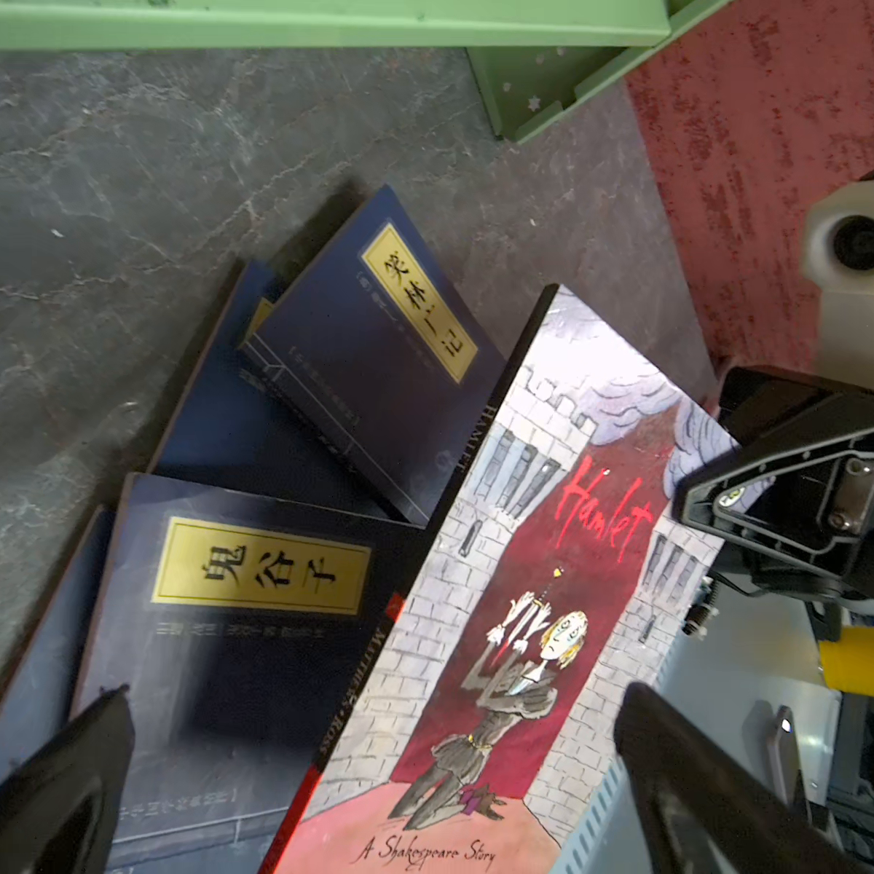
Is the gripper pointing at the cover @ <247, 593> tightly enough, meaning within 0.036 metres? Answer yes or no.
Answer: No
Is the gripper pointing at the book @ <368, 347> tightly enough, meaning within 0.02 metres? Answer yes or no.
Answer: Yes
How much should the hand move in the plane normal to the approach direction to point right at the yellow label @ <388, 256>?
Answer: Right: 0.007 metres, up: 0.047 metres
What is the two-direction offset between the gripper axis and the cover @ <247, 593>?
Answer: Left: 0.052 metres, down: 0.056 metres
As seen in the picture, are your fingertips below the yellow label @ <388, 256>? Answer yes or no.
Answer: Yes
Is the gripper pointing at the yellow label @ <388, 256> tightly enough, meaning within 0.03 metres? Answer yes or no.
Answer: No
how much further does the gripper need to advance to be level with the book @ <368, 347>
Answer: ~0.189 metres
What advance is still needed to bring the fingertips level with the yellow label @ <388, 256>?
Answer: ~0.225 metres
